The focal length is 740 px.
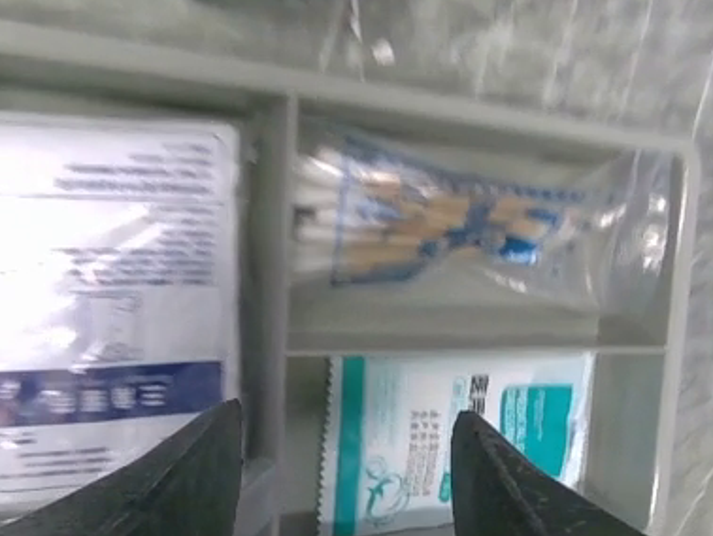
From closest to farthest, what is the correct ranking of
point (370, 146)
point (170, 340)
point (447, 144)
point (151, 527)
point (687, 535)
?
point (151, 527)
point (170, 340)
point (370, 146)
point (447, 144)
point (687, 535)

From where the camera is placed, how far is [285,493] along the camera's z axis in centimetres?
22.8

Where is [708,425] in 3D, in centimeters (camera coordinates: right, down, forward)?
(15.3, 6.8, 31.2)

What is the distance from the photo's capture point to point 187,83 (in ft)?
0.593

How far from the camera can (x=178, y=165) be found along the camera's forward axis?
7.34 inches

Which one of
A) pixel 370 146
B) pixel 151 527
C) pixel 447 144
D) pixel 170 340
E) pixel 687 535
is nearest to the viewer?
pixel 151 527

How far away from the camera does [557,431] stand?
0.265 meters

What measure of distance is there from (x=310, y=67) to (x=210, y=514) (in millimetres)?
149

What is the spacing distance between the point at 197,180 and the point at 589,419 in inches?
7.08

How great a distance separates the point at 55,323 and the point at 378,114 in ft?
0.326

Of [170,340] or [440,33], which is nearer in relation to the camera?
[170,340]

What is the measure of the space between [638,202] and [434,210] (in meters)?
0.076

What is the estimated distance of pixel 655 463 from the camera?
25.2 cm

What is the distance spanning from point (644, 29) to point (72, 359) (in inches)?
9.26

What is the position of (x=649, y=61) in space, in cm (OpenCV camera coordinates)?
(11.2, -7.9, 28.6)

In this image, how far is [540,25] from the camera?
263 millimetres

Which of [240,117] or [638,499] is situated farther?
[638,499]

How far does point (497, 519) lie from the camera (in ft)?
0.302

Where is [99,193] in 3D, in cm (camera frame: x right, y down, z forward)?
(-6.1, -1.7, 18.0)

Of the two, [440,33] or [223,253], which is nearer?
[223,253]

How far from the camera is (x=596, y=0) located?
10.77 inches

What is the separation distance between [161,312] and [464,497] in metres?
0.096

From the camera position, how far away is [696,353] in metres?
0.306
